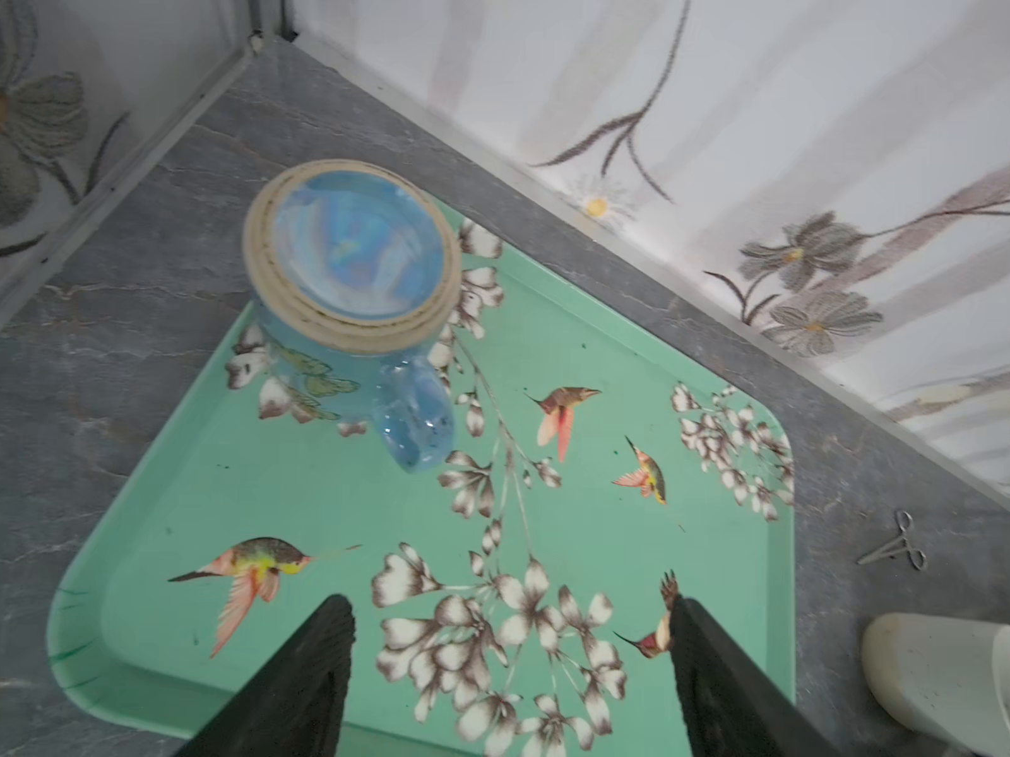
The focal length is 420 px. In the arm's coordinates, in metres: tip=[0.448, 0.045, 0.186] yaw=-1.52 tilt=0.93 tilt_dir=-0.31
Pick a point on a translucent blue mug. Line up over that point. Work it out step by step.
Translucent blue mug: pixel (348, 262)
Where the gripper would land: (381, 581)
Gap right in the image ≈ -0.044 m
Gap up in the image ≈ 0.110 m
Image right, in the arm's axes = (cos(yaw), sin(yaw)) = (cos(-1.52), sin(-1.52)) = (0.051, -0.999)
Image up, in the arm's axes = (-sin(yaw), cos(yaw)) = (0.999, 0.051)
Move = gap right × image right + gap up × image up = -0.044 × (0.051, -0.999) + 0.110 × (0.999, 0.051) = (0.108, 0.050) m
New position = tip + move = (0.448, 0.045) + (0.108, 0.050) = (0.556, 0.095) m
Distance to move = √(0.108² + 0.050²) = 0.119 m
Lined up already (within 0.02 m)? 0.119 ≥ 0.02, so no
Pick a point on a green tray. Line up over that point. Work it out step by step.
Green tray: pixel (93, 655)
Where the gripper would land: (381, 581)
Gap right in the image ≈ -0.116 m
Gap up in the image ≈ -0.023 m
Image right, in the arm's axes = (cos(yaw), sin(yaw)) = (cos(-1.52), sin(-1.52)) = (0.051, -0.999)
Image up, in the arm's axes = (-sin(yaw), cos(yaw)) = (0.999, 0.051)
Move = gap right × image right + gap up × image up = -0.116 × (0.051, -0.999) + (-0.023) × (0.999, 0.051) = (-0.029, 0.115) m
New position = tip + move = (0.448, 0.045) + (-0.029, 0.115) = (0.419, 0.160) m
Distance to move = √((-0.029)² + 0.115²) = 0.119 m
Lined up already (within 0.02 m)? 0.119 ≥ 0.02, so no
